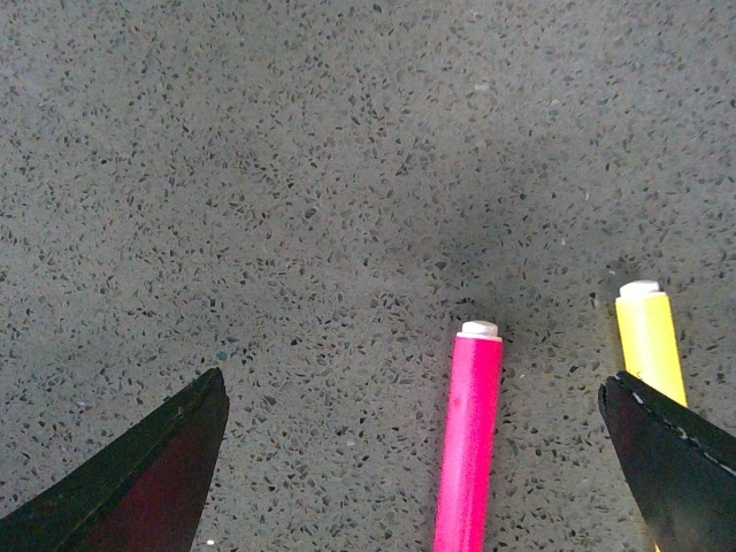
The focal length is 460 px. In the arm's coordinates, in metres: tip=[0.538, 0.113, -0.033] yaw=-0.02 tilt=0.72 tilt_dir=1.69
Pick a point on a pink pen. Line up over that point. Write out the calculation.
Pink pen: pixel (472, 449)
Where the gripper would land: (412, 378)
Offset right in the image ≈ 0.019 m
Offset up in the image ≈ -0.022 m
Image right, in the arm's axes = (cos(yaw), sin(yaw)) = (cos(-0.02), sin(-0.02)) = (1.000, -0.020)
Image up, in the arm's axes = (-sin(yaw), cos(yaw)) = (0.020, 1.000)
Move = offset right × image right + offset up × image up = 0.019 × (1.000, -0.020) + (-0.022) × (0.020, 1.000) = (0.019, -0.022) m
Target = tip + move = (0.538, 0.113) + (0.019, -0.022) = (0.557, 0.091) m
Distance to move = √(0.019² + (-0.022)²) = 0.029 m
Lined up already (within 0.02 m)? 0.029 ≥ 0.02, so no
